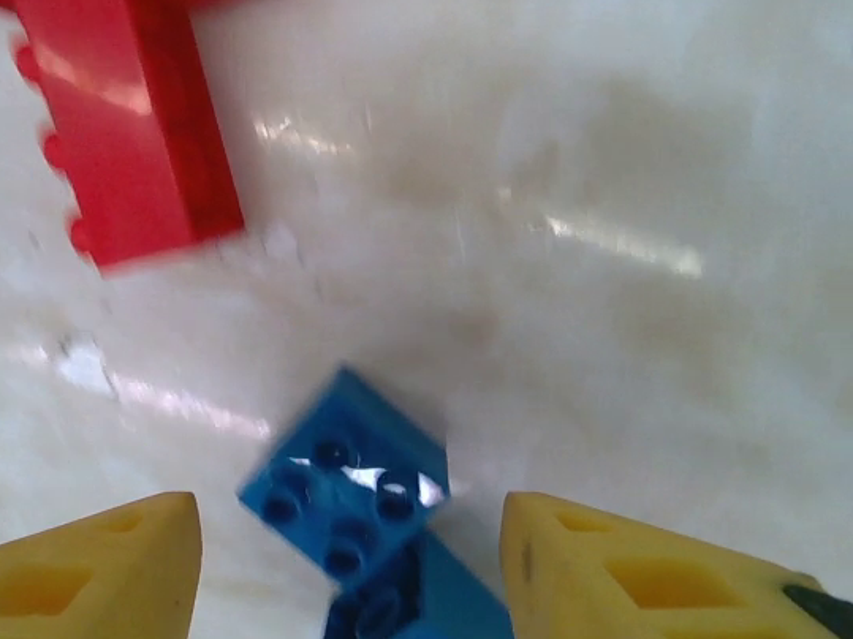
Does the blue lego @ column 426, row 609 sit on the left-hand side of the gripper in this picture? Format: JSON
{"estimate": false}

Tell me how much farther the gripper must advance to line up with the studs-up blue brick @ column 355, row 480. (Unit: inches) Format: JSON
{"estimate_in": 1.0}

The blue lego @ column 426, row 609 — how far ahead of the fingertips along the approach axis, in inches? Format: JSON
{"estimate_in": 0.4}

